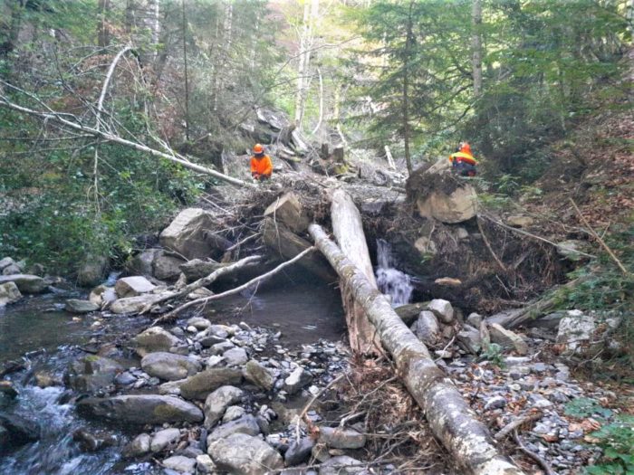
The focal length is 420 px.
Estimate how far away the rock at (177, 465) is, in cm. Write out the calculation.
Edges: (162, 461), (195, 470)
Real size ≈ 29.8 cm
Apparent size = √((195 - 162)² + (470 - 461)²) = 34 px
Distance = focal length × real size / apparent size = 420 × 29.8 / 34 = 368.1 cm
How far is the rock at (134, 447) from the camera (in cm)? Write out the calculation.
Edges: (124, 457), (150, 436)
Real size ≈ 31.0 cm
Apparent size = √((150 - 124)² + (457 - 436)²) = 33 px
Distance = focal length × real size / apparent size = 420 × 31.0 / 33 = 394.5 cm
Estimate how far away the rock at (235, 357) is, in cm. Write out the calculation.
Edges: (222, 356), (247, 356)
Real size ≈ 33.3 cm
Apparent size = 247 - 222 = 25 px
Distance = focal length × real size / apparent size = 420 × 33.3 / 25 = 559.4 cm
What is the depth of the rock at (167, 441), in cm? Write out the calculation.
Edges: (150, 450), (180, 431)
Real size ≈ 33.8 cm
Apparent size = √((180 - 150)² + (450 - 431)²) = 36 px
Distance = focal length × real size / apparent size = 420 × 33.8 / 36 = 394.3 cm
